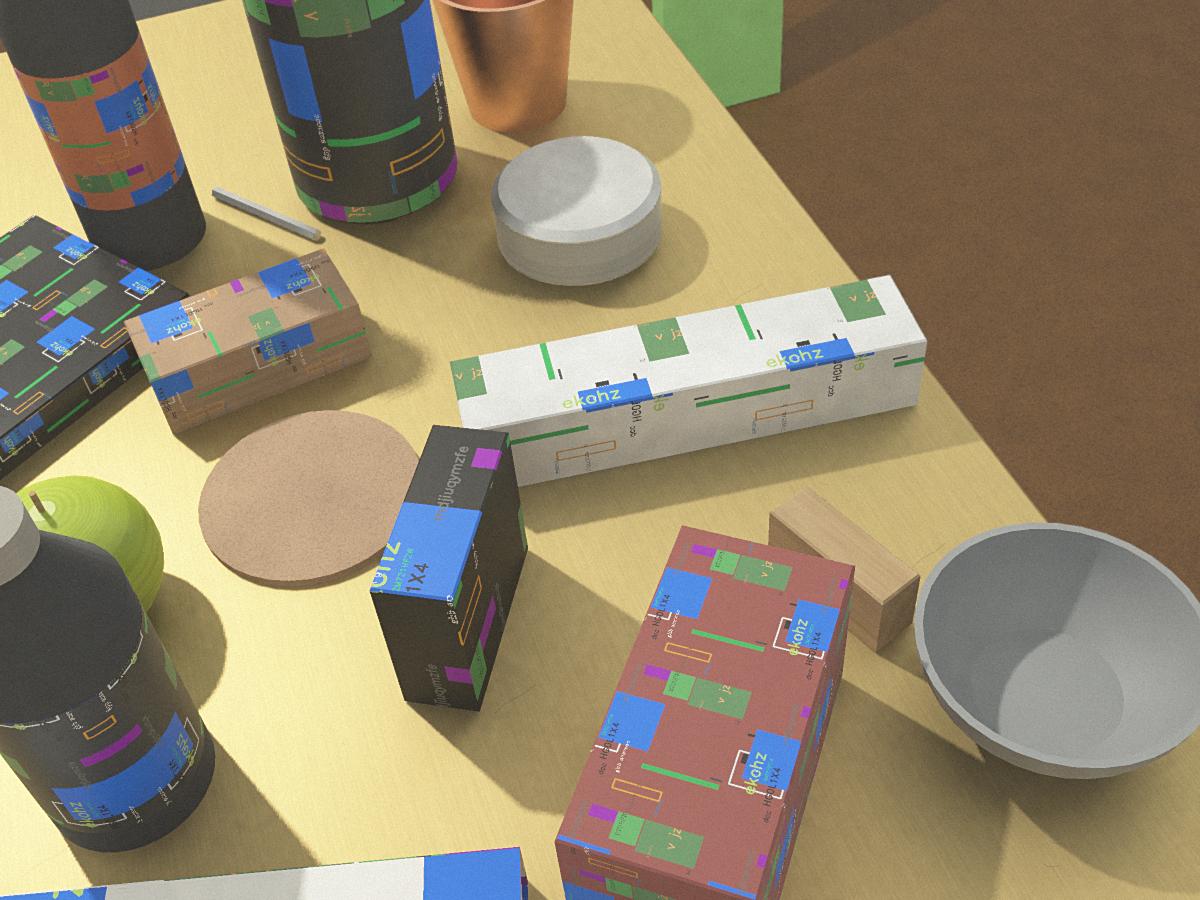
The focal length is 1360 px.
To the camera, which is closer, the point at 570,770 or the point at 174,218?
the point at 570,770

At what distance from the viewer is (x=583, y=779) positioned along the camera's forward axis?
41.6 cm

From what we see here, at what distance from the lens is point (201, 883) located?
1.471 ft

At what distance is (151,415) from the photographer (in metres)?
0.64

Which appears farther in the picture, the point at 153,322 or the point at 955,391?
the point at 955,391

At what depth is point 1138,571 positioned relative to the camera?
50.0cm

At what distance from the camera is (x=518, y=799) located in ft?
1.61

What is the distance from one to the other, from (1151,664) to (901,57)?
203.0cm

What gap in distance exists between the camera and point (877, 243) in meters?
2.02

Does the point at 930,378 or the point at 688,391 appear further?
the point at 930,378

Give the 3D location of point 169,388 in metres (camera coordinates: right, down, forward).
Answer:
(-0.191, -0.027, 0.607)

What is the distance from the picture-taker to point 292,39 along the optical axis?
2.090 ft

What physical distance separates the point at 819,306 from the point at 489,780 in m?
0.25

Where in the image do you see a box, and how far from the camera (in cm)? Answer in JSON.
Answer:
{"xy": [249, 339], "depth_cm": 61.3}

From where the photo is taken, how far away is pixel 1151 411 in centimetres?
176.5

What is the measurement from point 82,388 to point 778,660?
0.37 meters

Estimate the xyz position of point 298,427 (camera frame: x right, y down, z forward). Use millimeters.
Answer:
(-137, -10, 618)

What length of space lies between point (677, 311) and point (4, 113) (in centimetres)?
44.5
